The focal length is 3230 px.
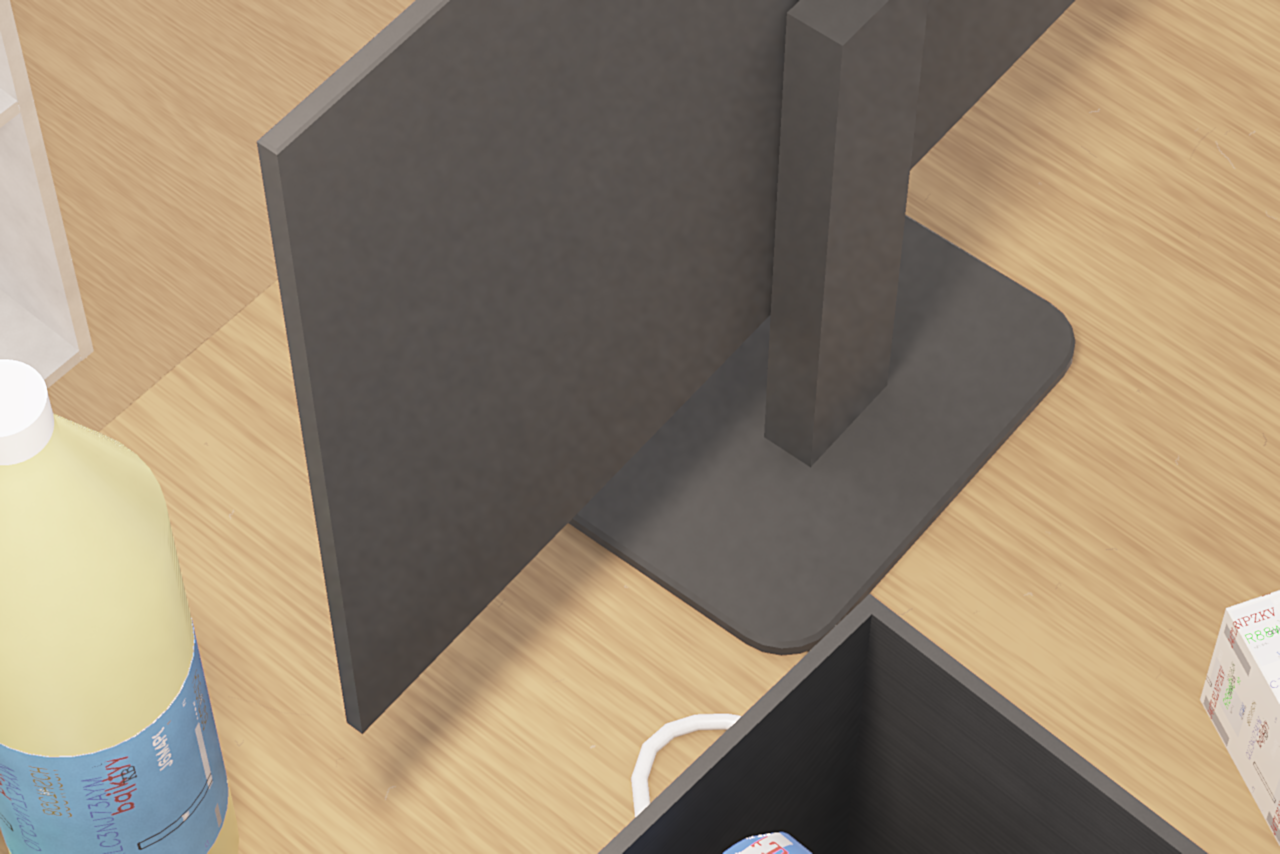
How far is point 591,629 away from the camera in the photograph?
1.339 meters

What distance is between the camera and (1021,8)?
53.54 inches

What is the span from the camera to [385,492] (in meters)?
1.105

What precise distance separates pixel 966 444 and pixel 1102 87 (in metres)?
0.222

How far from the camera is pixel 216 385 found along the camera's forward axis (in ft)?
4.625

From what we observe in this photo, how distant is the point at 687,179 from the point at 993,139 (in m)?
0.352

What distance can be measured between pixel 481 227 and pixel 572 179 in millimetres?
50

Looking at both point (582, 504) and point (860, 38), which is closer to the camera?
point (860, 38)

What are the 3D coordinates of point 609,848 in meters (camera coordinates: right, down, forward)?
(-0.010, 0.135, 1.036)

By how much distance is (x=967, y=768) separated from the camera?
3.636 ft

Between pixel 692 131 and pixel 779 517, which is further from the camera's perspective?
pixel 779 517

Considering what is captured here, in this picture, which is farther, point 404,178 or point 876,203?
point 876,203

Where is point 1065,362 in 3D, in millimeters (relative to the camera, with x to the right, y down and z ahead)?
(185, -28, 1405)

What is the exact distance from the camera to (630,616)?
4.404ft

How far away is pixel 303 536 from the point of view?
136.5cm

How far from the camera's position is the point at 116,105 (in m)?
2.545

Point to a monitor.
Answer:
(606, 278)

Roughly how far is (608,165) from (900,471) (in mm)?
309
